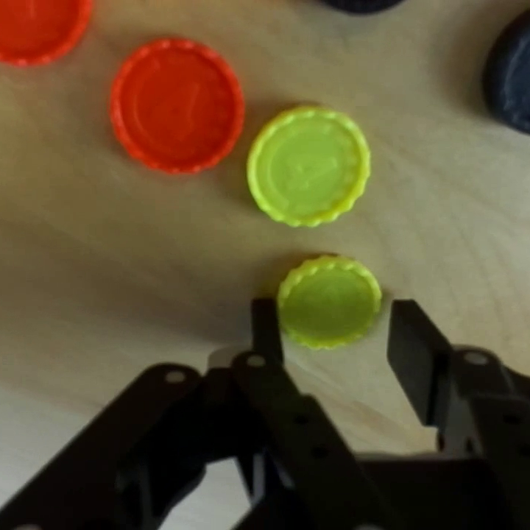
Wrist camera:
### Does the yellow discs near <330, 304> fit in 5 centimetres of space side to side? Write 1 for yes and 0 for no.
1

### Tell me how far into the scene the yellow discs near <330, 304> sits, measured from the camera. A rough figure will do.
17 centimetres

